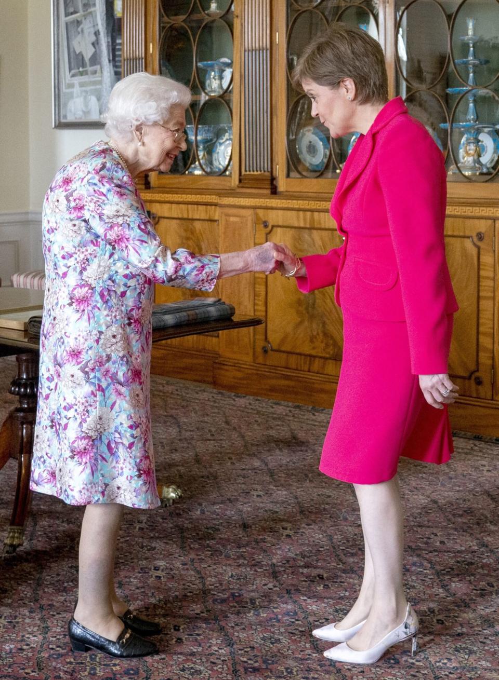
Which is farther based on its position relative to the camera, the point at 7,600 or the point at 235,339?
the point at 235,339

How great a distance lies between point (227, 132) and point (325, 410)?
1.75 metres

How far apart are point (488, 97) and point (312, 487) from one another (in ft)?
6.55

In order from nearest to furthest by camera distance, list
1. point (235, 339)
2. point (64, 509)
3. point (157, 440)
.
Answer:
point (64, 509)
point (157, 440)
point (235, 339)

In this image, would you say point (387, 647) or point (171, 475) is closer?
point (387, 647)

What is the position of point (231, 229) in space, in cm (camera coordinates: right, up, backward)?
(-10, 62, -504)

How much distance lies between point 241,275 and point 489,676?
3.17 metres

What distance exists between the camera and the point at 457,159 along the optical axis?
4250 millimetres

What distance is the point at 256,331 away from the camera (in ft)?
16.5

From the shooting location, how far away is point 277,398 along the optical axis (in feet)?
16.3

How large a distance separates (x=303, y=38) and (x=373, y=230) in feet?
9.89

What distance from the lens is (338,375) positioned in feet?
15.5

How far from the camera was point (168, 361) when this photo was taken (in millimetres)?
5590

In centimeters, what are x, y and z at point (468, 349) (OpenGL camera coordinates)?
(103, -4, -420)

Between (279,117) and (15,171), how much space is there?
9.17 feet

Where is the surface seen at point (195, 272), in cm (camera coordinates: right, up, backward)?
(-13, 16, -211)

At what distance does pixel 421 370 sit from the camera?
194 cm

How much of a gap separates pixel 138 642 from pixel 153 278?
923 millimetres

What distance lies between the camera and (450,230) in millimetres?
4180

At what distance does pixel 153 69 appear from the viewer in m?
5.40

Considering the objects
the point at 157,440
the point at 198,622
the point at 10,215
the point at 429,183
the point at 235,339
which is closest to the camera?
the point at 429,183

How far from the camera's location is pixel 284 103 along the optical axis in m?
4.79
